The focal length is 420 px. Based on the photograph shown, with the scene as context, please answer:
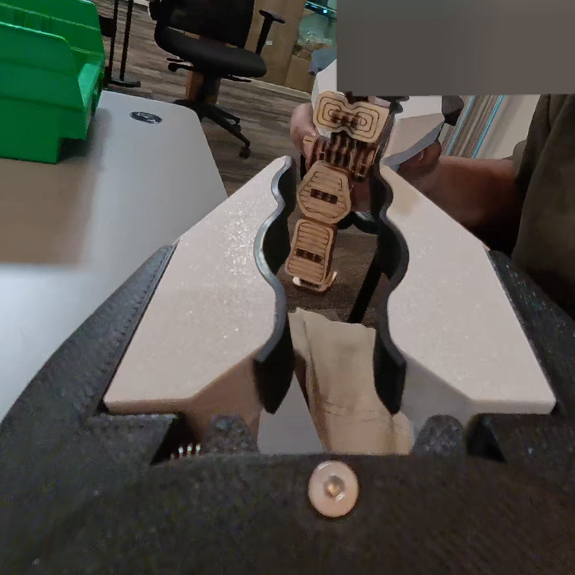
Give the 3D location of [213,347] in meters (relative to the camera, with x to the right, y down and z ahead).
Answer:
(-0.012, 0.009, 0.077)

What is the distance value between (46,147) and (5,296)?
0.156 m

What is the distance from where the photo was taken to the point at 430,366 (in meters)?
0.070

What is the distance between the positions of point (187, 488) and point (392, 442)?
27.2 cm

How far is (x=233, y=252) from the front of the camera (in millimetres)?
95

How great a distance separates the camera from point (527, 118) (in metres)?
2.382

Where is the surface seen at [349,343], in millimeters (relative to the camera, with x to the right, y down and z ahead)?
(57, 41, 365)

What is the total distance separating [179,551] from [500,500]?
3.6 cm

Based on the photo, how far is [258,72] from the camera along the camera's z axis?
2013 mm

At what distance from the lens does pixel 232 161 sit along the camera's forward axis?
2219 millimetres

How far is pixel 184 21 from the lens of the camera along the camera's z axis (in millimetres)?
2110

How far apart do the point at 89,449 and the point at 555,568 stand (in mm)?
59

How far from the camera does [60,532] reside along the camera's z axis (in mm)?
57

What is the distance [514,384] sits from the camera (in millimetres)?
66

